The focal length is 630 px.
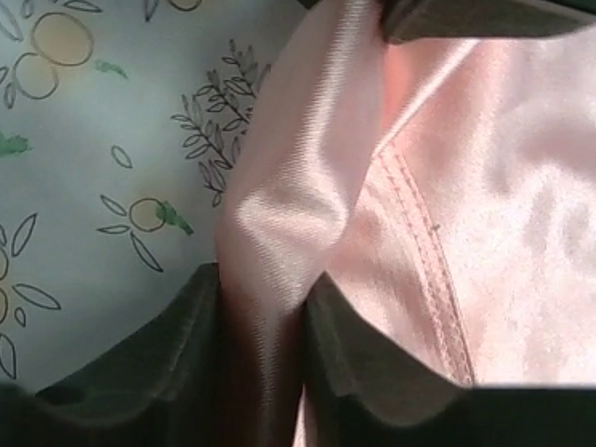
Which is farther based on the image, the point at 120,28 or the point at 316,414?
the point at 120,28

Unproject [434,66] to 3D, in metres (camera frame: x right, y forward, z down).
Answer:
(0.035, 0.163, -0.041)

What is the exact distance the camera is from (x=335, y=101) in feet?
0.40

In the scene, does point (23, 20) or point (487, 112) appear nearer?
point (23, 20)

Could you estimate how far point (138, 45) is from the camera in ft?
0.46

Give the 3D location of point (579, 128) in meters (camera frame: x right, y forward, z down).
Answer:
(0.085, 0.193, -0.029)

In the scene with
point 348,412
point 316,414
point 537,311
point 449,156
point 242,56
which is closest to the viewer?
point 348,412

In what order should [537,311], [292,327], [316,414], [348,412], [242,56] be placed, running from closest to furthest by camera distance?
[348,412], [316,414], [292,327], [242,56], [537,311]

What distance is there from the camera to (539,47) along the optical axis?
0.18 m

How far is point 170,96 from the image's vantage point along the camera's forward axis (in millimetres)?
143

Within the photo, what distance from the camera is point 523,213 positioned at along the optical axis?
0.620ft

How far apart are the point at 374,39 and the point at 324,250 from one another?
0.144 feet

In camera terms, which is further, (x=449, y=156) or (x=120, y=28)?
(x=449, y=156)

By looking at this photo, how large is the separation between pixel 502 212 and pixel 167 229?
98 mm

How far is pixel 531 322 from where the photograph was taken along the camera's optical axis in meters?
0.20

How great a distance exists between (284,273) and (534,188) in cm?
10.0

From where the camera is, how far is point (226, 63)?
0.484ft

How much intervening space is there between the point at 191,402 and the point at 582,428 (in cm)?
6.1

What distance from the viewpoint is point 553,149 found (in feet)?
0.62

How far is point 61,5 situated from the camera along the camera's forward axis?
131 mm

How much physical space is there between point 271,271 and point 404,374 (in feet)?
0.14

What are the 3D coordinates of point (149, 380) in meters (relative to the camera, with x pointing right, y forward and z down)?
(-0.019, 0.082, 0.020)
